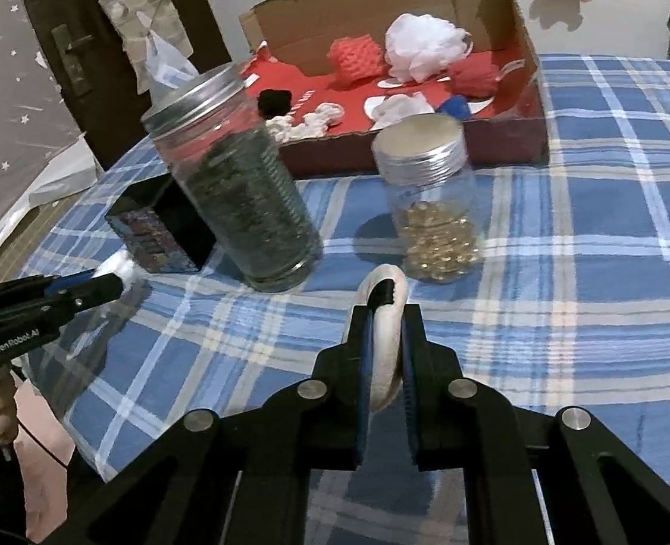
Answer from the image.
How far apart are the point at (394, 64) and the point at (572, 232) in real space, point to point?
Approximately 28.8 cm
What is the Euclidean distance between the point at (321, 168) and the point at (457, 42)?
Approximately 21.6 cm
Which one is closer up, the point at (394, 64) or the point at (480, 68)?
The point at (480, 68)
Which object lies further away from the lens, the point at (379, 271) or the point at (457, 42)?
The point at (457, 42)
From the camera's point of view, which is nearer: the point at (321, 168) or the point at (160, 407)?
The point at (160, 407)
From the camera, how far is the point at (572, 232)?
Approximately 17.1 cm
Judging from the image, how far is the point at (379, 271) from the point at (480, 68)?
Approximately 26.4 cm
